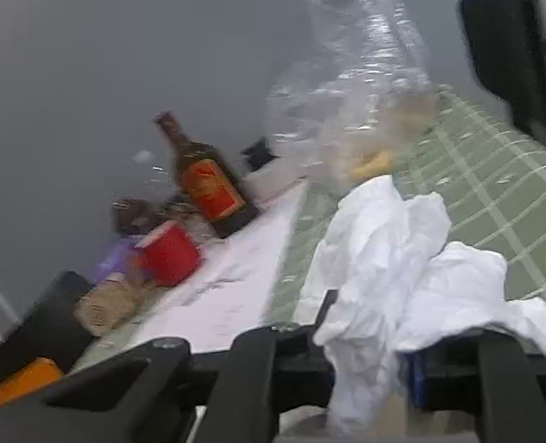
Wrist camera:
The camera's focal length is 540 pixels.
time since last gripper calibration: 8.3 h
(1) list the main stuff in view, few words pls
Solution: Bottle, cylindrical item, clear plastic bag, crumpled white material, checked cloth, black gripper
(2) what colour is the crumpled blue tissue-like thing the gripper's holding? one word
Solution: White
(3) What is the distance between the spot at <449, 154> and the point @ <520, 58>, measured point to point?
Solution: The distance is about 13.4 cm.
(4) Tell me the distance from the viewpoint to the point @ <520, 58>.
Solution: I'd say 51.5 cm.
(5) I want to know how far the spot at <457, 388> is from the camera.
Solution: Depth: 7.9 cm.
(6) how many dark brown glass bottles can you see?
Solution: There is one dark brown glass bottle.
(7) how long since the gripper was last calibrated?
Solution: 8.3 h
